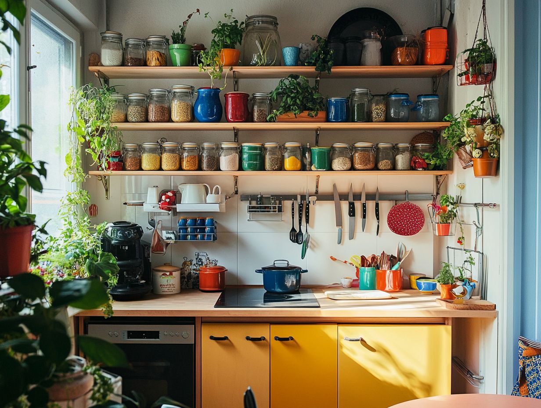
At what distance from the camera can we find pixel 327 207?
307cm

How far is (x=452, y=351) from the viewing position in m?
2.99

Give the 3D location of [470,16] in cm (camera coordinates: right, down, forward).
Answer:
(109, -103, 267)

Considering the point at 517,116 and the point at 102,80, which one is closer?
the point at 517,116

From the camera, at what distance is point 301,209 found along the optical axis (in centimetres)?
304

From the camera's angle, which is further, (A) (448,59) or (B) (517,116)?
(A) (448,59)

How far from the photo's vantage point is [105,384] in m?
0.98

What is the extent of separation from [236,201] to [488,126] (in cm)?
151

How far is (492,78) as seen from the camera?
238 centimetres

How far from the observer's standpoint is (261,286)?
3.07m

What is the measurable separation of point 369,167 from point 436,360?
1.09 meters

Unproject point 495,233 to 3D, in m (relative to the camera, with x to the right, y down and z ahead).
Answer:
(1.10, 0.15, 2.40)

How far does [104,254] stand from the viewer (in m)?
2.27

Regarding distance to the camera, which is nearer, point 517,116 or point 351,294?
point 517,116

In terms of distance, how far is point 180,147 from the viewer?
2975 millimetres

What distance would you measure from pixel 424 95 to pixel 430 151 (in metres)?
0.34

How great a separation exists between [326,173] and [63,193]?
4.96ft

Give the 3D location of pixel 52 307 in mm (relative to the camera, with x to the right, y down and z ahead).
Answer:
(-352, 166, 787)

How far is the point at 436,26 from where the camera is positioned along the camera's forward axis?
118 inches

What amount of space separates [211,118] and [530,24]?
166cm

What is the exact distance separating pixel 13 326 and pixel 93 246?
1.60m
